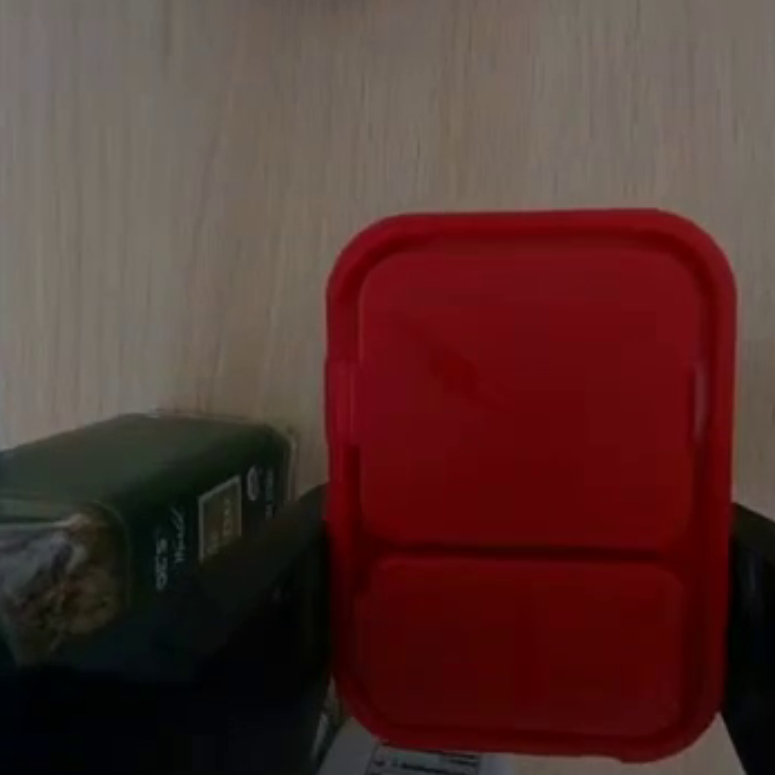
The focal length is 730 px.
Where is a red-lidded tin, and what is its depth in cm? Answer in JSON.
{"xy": [525, 481], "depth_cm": 8.1}
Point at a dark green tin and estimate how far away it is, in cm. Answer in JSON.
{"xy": [152, 521], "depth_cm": 10.6}
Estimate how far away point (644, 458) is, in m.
0.08
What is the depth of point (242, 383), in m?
0.15
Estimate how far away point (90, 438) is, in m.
0.13
